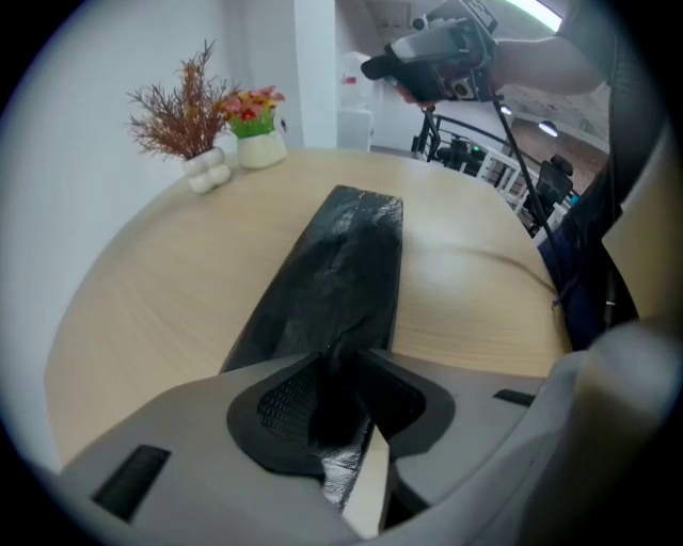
So how far away from us is the point at (461,285) in this picture in cm? Digits only.
14.0
camera to the point at (447,170) distance pls
Report lengths in cm. Digits only.
32.2
Find the real distance, not the image one, between the point at (461,285) and the point at (409,251). Report lengths in cm. Digits only.
6.5
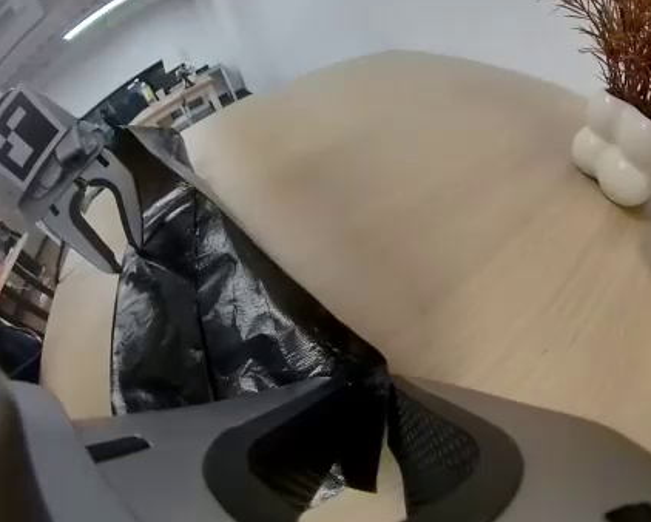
So how far away from us is the point at (448,119) in this picture in cm? Digits only.
23.1
camera to the point at (394,204) distance pls
Report lengths in cm. Digits only.
17.1
Find the real distance, not the image one, between the point at (371,136) and the point at (292,167). Report lengths in cm. Digits only.
9.7
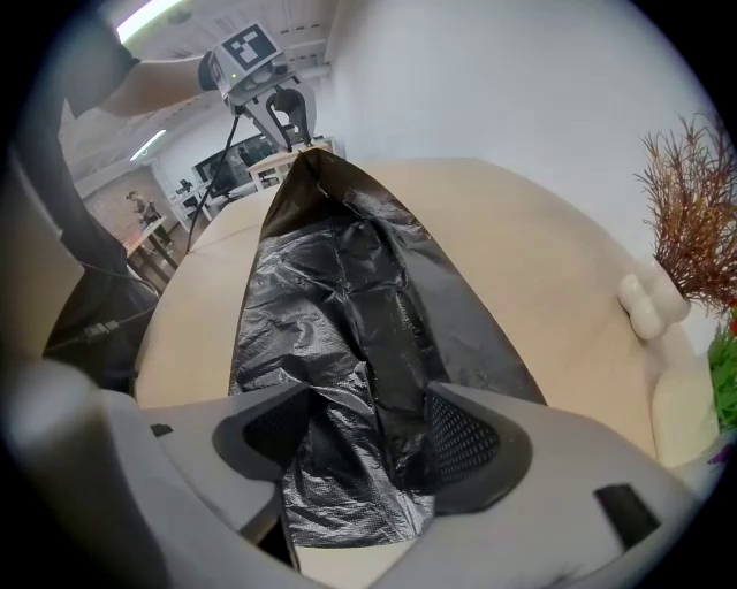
So how far away from us is the point at (336,146) in this picture in cm? Digits only.
308.4
camera to the point at (399,257) distance pls
Report lengths in cm. Digits only.
14.1
Find the real distance, not the image one, between the point at (299,417) and the point at (349,157). Report lengths in cm. Digits only.
368.2
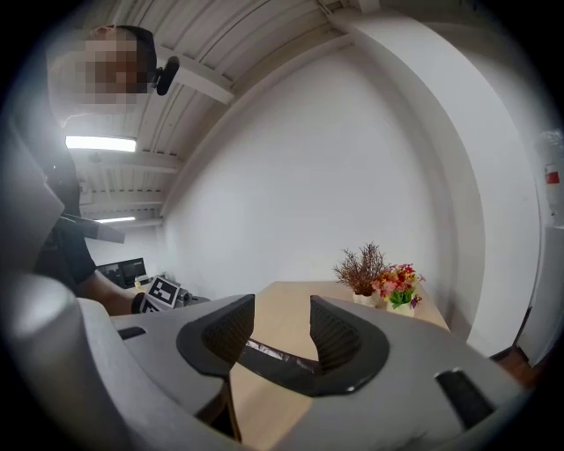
So how far away from us is the point at (258,281) in this picture in cm? Digits only.
122.5
camera to the point at (391,280) distance pls
Report lengths in cm. Digits only.
32.7
Find the real distance, not the image one, between the point at (211,235) and the point at (391,280). Report lengths in cm. Digits only.
179.6
